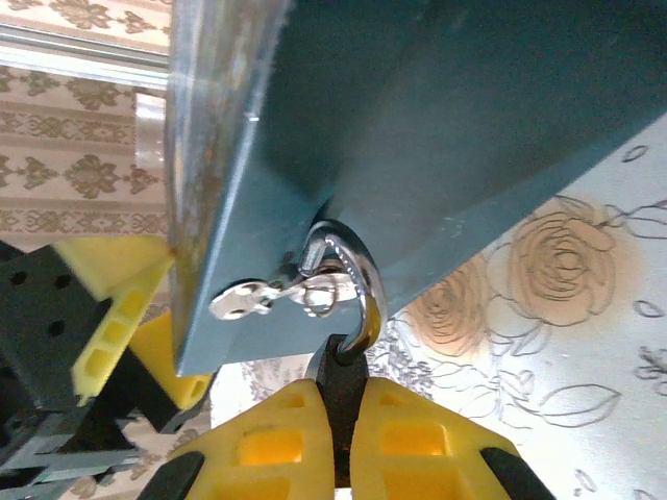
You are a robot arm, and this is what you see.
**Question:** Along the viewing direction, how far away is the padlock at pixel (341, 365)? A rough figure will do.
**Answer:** About 9 centimeters.

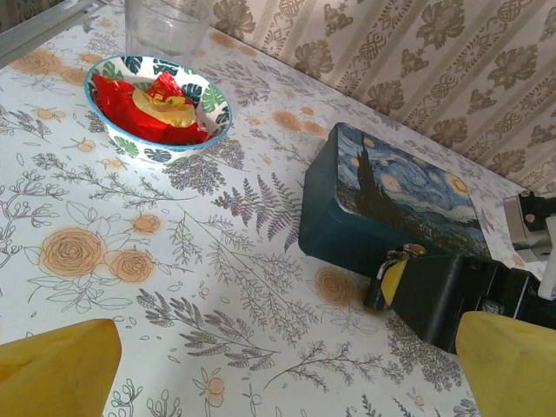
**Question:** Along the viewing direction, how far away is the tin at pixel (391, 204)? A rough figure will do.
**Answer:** About 30 centimeters.

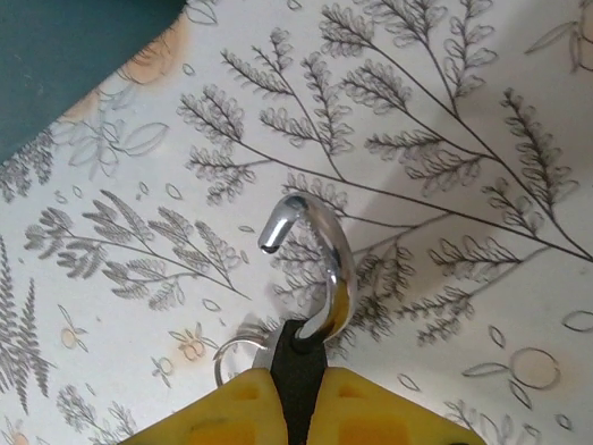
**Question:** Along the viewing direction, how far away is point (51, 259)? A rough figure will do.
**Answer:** About 17 centimeters.

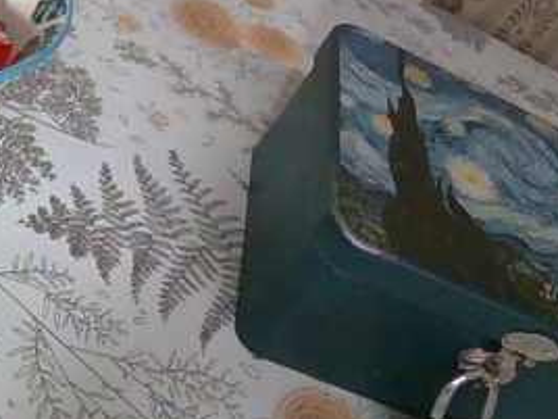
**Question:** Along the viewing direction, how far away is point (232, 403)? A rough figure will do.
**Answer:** About 29 centimeters.

